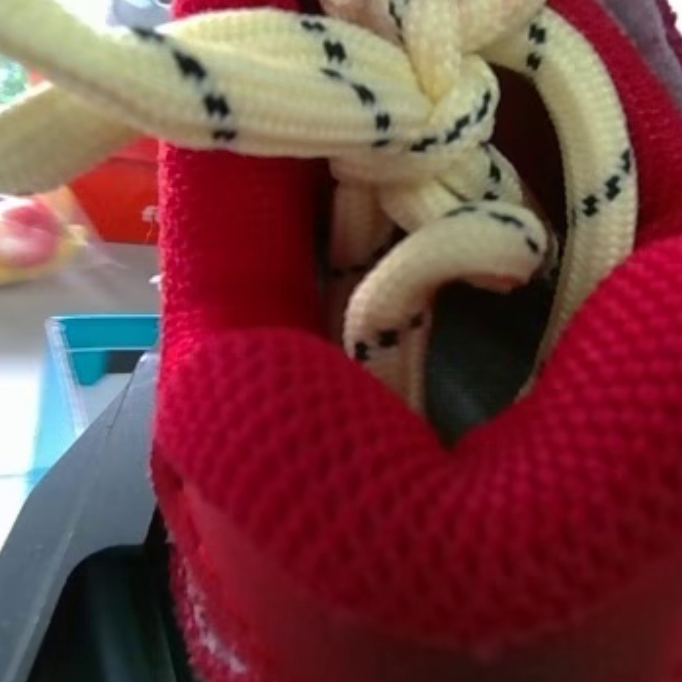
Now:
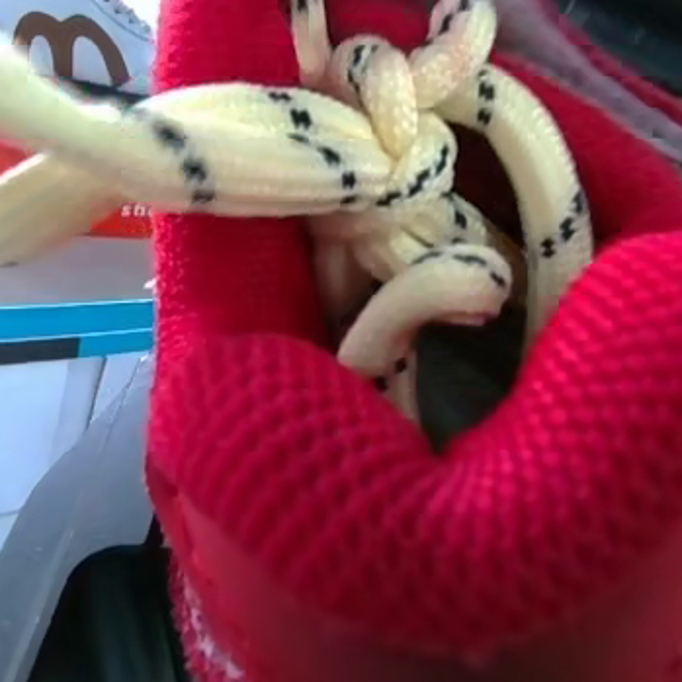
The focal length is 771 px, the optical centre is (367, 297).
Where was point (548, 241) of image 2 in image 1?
moved
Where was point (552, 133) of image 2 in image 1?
moved
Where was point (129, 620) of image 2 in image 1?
on the gripper
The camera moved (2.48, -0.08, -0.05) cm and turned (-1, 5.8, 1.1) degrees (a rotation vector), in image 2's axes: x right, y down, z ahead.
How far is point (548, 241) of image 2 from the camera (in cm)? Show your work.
Match in image 1: it moved, so can't triangulate
Depth ≈ 6.1 cm
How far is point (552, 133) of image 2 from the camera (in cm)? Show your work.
Match in image 1: it moved, so can't triangulate
Depth ≈ 6.1 cm
